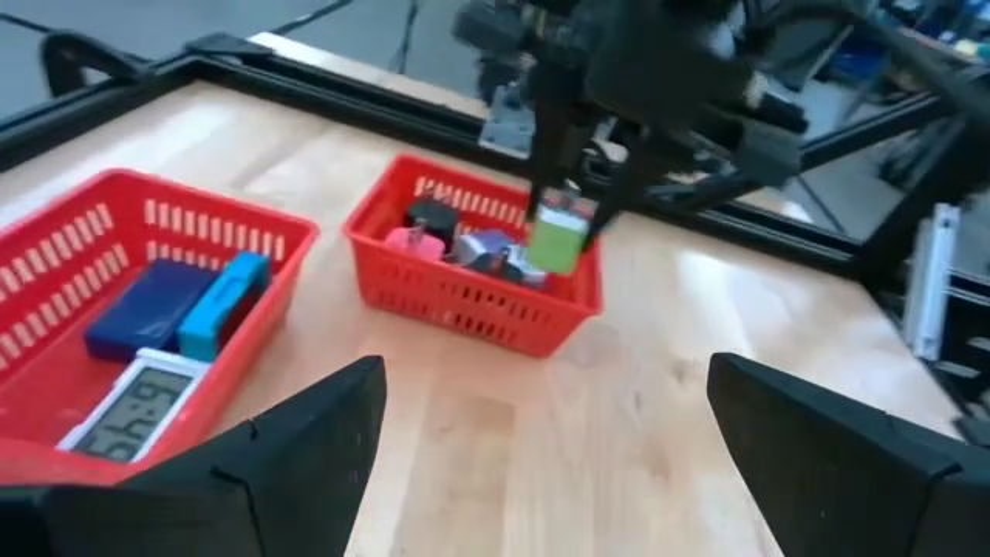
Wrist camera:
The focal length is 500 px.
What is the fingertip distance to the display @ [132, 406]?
The gap is 19.7 cm.
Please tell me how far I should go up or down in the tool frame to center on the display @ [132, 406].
Shift 6.5 cm down.
